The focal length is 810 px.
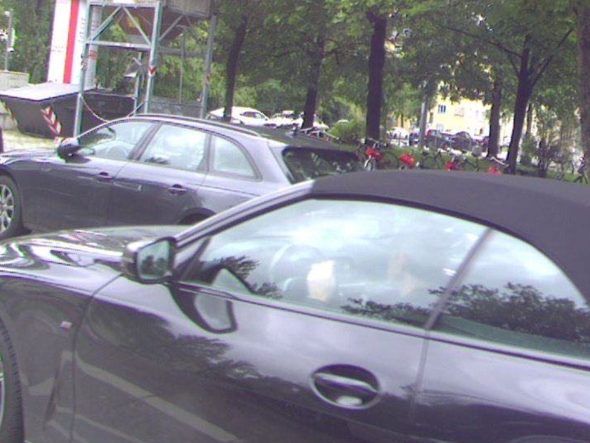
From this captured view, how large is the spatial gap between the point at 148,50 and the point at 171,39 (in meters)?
0.59

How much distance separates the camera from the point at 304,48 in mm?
32102

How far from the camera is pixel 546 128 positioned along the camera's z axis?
97.8 ft

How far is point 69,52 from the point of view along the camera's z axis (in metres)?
27.0

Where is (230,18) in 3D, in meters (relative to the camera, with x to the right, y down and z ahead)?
(-1.73, -5.50, 23.12)

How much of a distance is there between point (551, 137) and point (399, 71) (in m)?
8.01

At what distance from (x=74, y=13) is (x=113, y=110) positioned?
6692 millimetres

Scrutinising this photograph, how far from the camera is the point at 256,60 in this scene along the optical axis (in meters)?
34.3

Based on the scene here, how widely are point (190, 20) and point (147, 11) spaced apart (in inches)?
40.7

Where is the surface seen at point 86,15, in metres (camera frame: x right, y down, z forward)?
(-6.48, -6.35, 26.96)

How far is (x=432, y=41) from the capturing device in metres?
33.2

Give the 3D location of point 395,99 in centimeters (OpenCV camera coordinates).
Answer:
(486, -560, 3831)

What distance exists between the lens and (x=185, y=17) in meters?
19.4

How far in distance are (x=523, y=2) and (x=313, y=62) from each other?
20.1 meters

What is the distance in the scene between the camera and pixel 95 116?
840 inches

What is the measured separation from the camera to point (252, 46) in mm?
31236

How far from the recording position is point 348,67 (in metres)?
30.8
